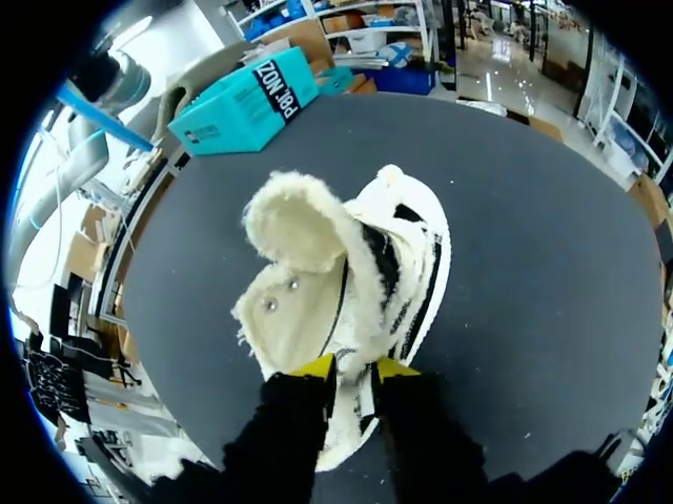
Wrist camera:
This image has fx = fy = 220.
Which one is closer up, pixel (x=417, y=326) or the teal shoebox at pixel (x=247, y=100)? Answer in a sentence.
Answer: Of pixel (x=417, y=326) and the teal shoebox at pixel (x=247, y=100), the lower depth value goes to pixel (x=417, y=326).
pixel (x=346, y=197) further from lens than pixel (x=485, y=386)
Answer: yes
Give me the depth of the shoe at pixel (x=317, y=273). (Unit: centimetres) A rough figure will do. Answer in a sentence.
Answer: The distance from the camera to the shoe at pixel (x=317, y=273) comes out to 13cm.
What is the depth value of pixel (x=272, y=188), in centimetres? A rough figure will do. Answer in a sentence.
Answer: The camera depth at pixel (x=272, y=188) is 7cm.
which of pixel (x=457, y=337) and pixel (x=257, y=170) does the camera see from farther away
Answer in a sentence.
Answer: When pixel (x=457, y=337) and pixel (x=257, y=170) are compared by camera distance, the farther is pixel (x=257, y=170).
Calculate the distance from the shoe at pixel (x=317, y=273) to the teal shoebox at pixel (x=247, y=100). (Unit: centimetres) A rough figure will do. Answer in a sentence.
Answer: The distance of the shoe at pixel (x=317, y=273) from the teal shoebox at pixel (x=247, y=100) is about 35cm.
